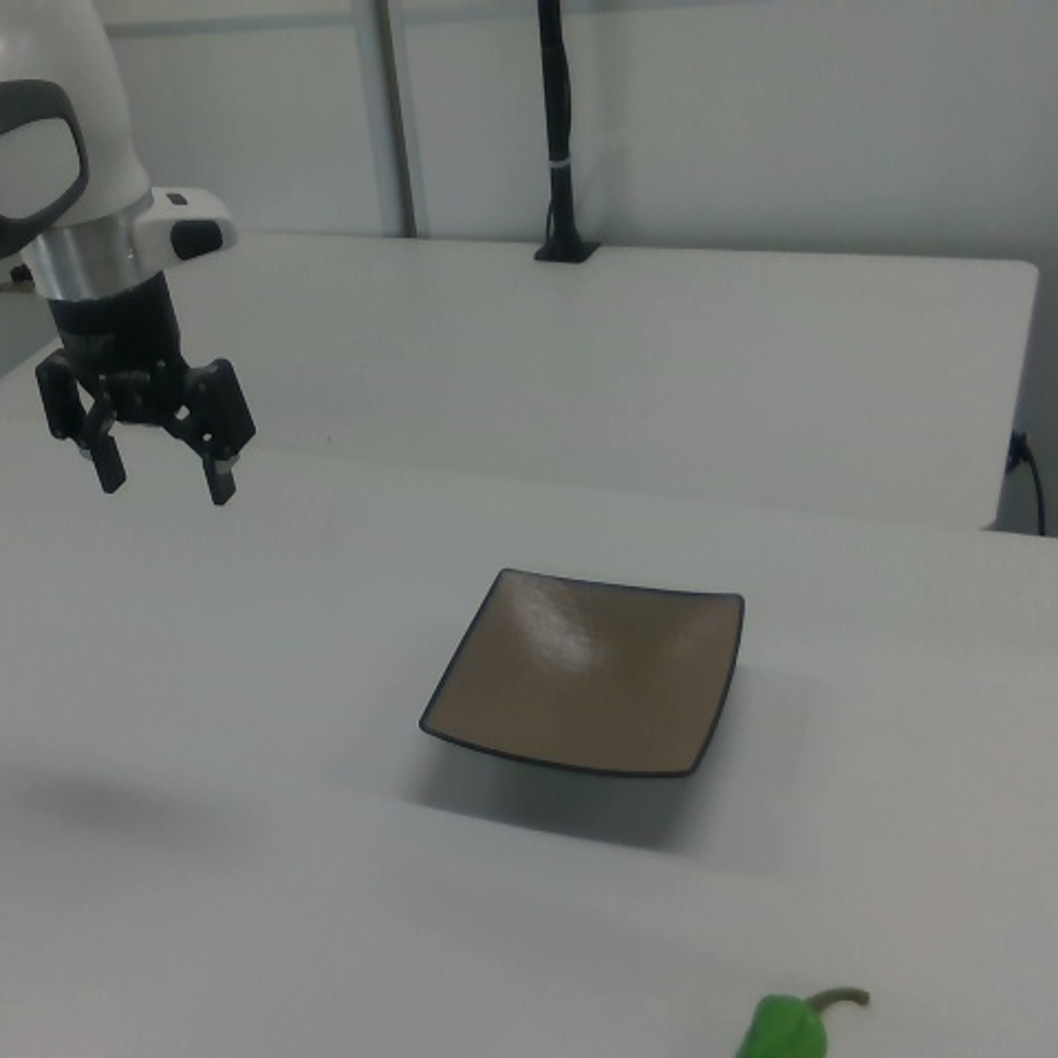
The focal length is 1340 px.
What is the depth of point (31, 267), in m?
0.82
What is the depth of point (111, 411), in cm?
90.5
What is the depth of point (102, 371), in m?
0.85
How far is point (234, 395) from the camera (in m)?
0.88
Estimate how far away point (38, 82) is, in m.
0.73
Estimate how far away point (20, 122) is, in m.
0.70
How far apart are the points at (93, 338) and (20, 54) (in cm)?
17.9
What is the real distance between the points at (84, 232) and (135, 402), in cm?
12.8
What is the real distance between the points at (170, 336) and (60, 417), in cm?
11.8
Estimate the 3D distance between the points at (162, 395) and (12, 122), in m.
0.22
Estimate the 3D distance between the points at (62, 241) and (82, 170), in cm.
5.5
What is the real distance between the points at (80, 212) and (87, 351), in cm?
9.5
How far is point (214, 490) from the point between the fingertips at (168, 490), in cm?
5.1
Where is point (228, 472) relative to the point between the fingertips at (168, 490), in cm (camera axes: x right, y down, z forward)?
4.7, -1.1, -3.8
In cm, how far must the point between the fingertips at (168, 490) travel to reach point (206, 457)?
6.5
